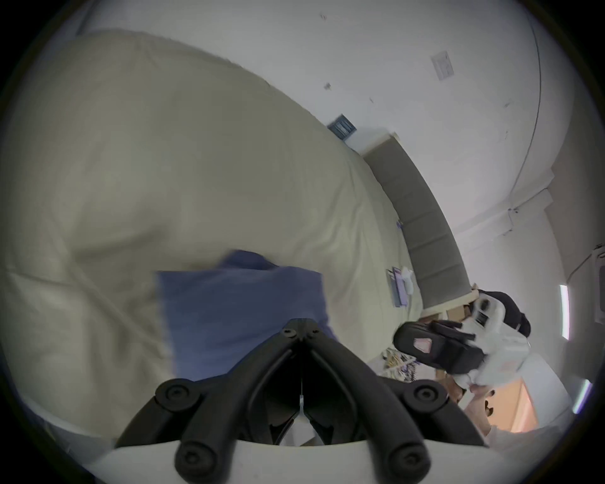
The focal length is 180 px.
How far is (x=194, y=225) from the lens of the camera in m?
0.203

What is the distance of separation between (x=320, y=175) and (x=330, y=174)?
0.270 feet

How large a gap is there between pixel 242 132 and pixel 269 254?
0.998 feet

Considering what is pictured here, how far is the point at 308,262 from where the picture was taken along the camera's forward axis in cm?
32.2

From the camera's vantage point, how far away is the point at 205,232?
210mm

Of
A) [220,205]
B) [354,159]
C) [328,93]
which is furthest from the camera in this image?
[354,159]

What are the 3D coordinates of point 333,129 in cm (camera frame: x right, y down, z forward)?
(20.4, -76.2, 103.5)

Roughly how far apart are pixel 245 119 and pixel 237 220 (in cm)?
33.5

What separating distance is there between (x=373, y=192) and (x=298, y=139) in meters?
0.535

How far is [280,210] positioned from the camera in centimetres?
33.0

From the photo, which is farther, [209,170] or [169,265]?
[209,170]

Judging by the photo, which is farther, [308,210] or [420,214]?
[420,214]

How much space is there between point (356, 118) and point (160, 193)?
3.998 feet

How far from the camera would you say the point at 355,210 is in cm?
60.4

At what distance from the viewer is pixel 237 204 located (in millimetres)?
265

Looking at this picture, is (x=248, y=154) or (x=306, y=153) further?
(x=306, y=153)

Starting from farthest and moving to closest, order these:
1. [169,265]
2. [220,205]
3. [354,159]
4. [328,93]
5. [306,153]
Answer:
[354,159]
[328,93]
[306,153]
[220,205]
[169,265]

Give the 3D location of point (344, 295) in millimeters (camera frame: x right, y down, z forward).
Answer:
(89, 112, 361)

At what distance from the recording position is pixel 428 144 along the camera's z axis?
1147mm

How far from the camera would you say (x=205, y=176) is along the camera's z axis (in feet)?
0.794

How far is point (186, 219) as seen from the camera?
19.7 cm

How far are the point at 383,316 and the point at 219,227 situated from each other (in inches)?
18.53

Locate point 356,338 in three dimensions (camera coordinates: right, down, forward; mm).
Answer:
(115, 204, 337)
